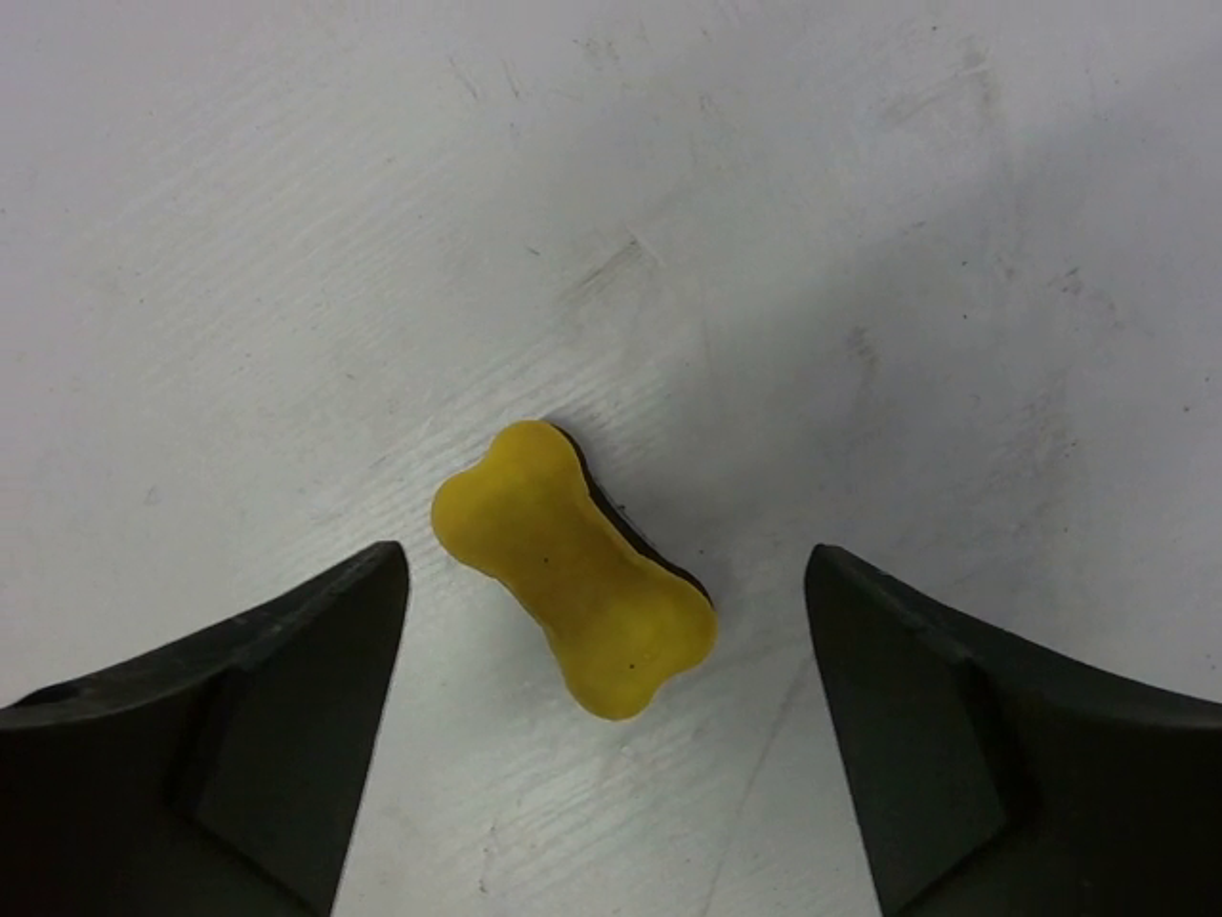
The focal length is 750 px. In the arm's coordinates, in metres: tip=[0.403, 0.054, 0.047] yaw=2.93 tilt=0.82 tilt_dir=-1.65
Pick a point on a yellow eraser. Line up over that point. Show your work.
Yellow eraser: at (524, 516)
Going straight down, the gripper lands at: (611, 528)
Error right in the picture ~ -0.020 m
Error up in the picture ~ 0.003 m
Picture right, in the arm's axes = (cos(yaw), sin(yaw)) = (cos(2.93), sin(2.93)) = (-0.978, 0.210)
Picture up, in the arm's axes = (-sin(yaw), cos(yaw)) = (-0.210, -0.978)
Move = error right * picture right + error up * picture up = -0.020 * (-0.978, 0.210) + 0.003 * (-0.210, -0.978) = (0.019, -0.007) m
Target = tip + move = (0.403, 0.054) + (0.019, -0.007) = (0.422, 0.047) m
Length of the move = sqrt(0.019**2 + (-0.007)**2) = 0.02025 m
Already lined up (within 0.02 m)? 0.02025 >= 0.02, so no
